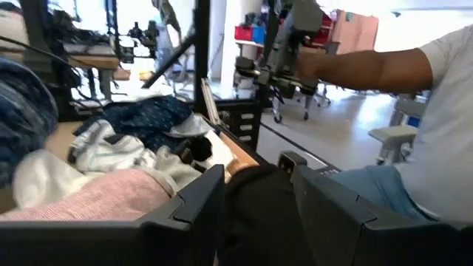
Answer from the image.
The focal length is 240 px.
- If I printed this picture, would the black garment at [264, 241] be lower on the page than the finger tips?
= yes
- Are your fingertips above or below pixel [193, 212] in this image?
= above
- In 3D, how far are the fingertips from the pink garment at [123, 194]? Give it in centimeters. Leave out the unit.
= 15.1
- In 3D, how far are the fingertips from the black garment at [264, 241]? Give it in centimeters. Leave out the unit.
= 13.4
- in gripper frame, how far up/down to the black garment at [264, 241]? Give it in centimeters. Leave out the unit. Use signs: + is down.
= 11.0
